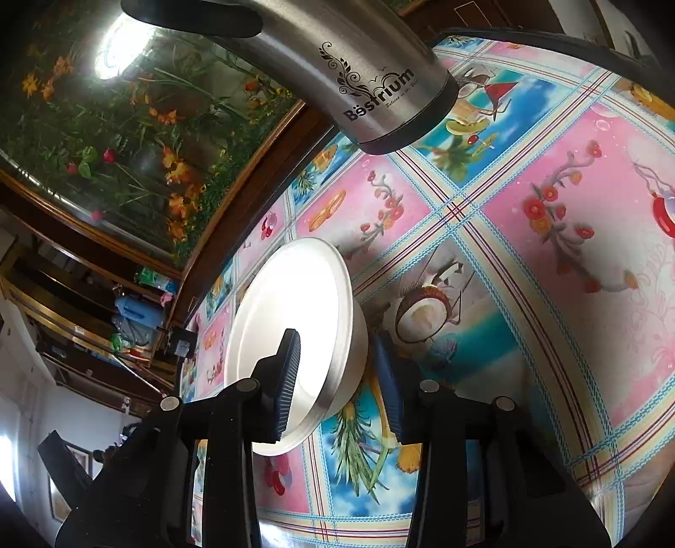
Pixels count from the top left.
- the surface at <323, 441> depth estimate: 13.7 centimeters
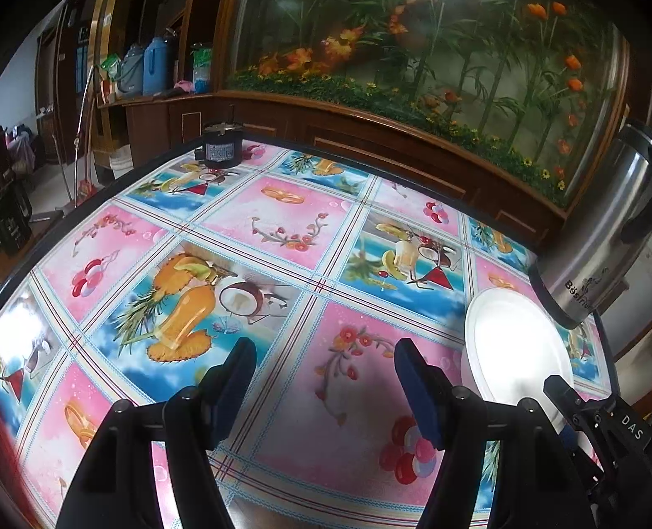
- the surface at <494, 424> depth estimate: 5.8 centimeters
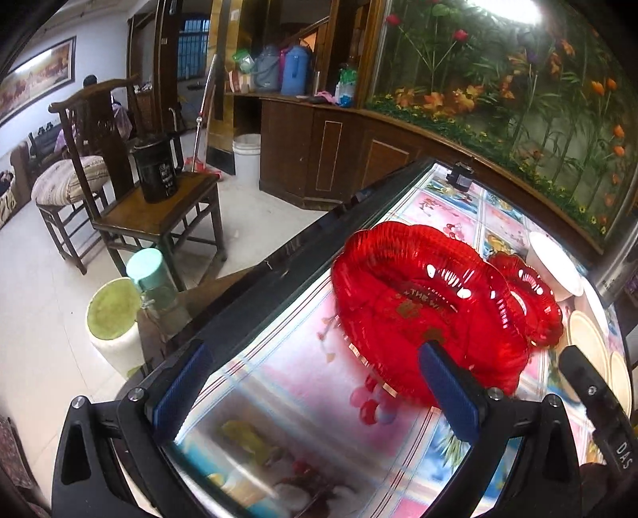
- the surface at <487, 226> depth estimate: 38.7 centimeters
